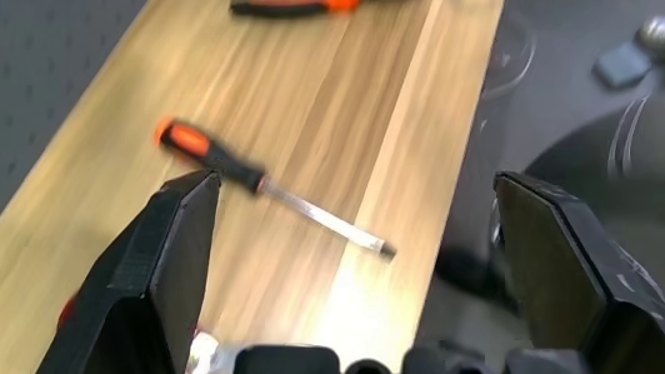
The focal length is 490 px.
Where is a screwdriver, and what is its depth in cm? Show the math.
Position in the image: (179, 135)
Edge pixels: (159, 126), (393, 248)
Size in the image = √((393 - 159)² + (248 - 126)²) = 264 px
Actual size ≈ 17.6 cm
Depth = focal length · actual size / size in the image = 490 · 17.6 / 264 = 32.7 cm
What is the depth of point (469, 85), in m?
0.344
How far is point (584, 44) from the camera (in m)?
1.075
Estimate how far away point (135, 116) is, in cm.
36.5
